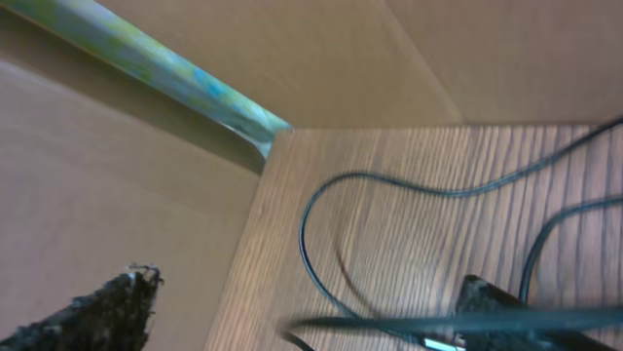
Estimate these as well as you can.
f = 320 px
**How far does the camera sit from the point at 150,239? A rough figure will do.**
The camera sees the point at 150,239 at a depth of 33 centimeters.

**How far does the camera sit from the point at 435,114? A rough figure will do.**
The camera sees the point at 435,114 at a depth of 27 centimeters.

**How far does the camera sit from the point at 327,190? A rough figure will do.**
The camera sees the point at 327,190 at a depth of 34 centimeters.

